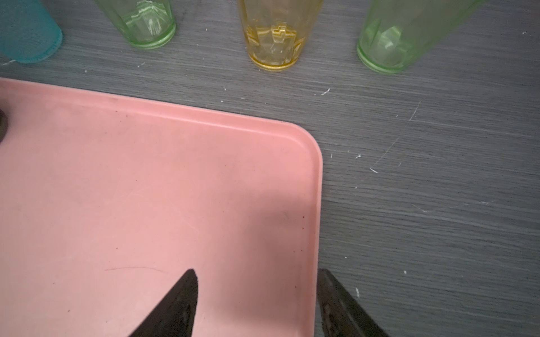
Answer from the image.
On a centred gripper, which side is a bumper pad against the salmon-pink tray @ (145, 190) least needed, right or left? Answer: Right.
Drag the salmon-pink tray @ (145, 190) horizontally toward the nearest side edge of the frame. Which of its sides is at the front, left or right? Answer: Left.
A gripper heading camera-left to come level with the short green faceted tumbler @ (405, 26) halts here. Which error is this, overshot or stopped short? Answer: Overshot.
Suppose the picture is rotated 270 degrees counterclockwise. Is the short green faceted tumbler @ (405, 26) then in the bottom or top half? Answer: Bottom.
